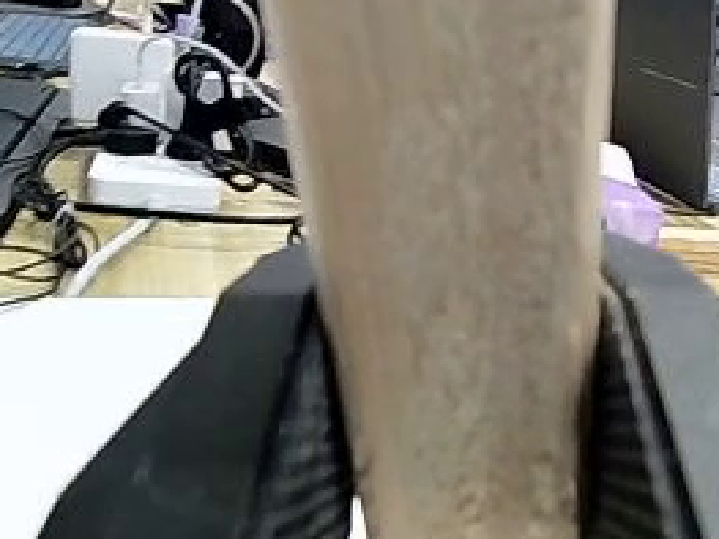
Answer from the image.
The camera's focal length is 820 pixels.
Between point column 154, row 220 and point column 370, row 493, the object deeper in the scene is point column 154, row 220.
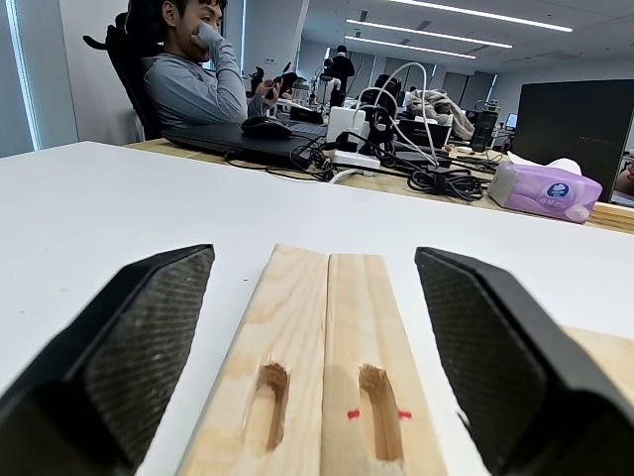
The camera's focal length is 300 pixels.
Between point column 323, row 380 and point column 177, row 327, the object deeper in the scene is point column 323, row 380.
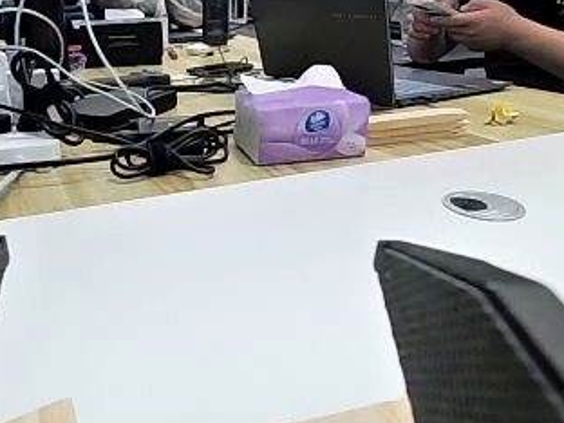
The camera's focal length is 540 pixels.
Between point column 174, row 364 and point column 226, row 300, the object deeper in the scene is point column 226, row 300.
